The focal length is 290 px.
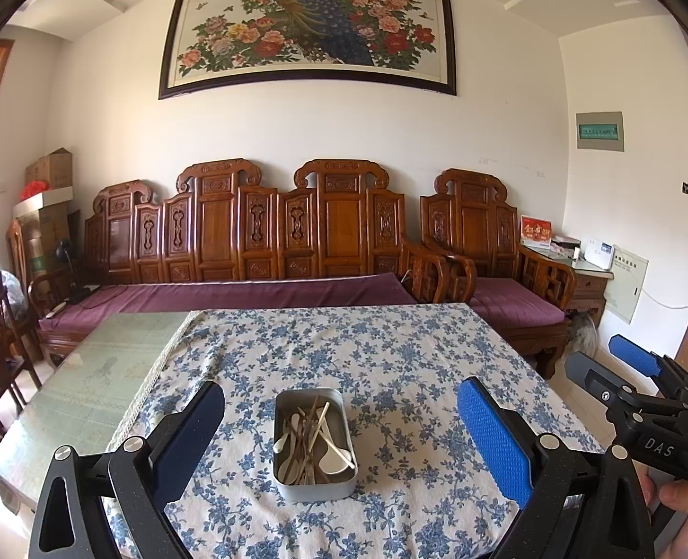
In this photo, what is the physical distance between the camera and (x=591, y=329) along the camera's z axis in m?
1.395

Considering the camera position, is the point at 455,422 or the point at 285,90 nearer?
the point at 455,422

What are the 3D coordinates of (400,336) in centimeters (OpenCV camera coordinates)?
(16.2, 16.2, 81.0)

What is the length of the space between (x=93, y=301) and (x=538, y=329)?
235.1 centimetres

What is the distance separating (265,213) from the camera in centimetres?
153.4

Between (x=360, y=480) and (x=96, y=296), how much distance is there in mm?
1748

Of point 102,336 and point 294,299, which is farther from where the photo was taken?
point 294,299

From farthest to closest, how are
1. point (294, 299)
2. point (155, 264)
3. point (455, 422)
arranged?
point (155, 264), point (294, 299), point (455, 422)

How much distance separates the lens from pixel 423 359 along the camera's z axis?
698 mm

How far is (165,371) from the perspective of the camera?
59.7cm

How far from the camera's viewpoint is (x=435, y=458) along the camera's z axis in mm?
413

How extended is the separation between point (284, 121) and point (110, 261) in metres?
1.407

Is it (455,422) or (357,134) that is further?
(357,134)

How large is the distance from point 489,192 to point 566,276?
0.713 metres

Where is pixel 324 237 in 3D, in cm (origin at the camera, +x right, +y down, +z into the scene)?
(-10.6, -22.9, 157.6)

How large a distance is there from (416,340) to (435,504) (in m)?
0.496

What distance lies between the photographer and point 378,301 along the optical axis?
1.284 metres

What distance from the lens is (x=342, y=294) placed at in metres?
1.359

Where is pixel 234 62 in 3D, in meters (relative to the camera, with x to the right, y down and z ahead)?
(-0.627, -1.292, 1.266)

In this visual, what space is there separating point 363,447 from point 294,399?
0.523ft

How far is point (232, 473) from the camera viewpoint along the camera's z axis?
1.214ft

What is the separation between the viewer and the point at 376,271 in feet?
5.359

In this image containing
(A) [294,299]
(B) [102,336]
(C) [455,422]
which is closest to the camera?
(C) [455,422]
